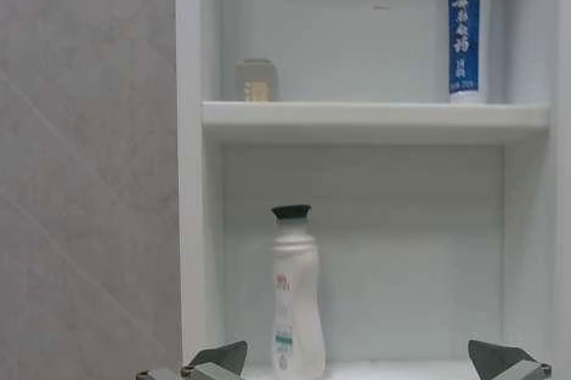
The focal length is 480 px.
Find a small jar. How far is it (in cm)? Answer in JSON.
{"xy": [256, 79], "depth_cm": 37.7}
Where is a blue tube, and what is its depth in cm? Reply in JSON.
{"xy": [465, 22], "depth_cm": 41.0}
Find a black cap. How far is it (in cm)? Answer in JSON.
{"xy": [292, 213], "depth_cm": 37.9}
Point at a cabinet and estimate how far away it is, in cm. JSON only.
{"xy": [368, 122], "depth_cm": 34.9}
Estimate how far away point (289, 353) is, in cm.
38.2
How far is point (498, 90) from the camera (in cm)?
43.7
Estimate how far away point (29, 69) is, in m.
0.426
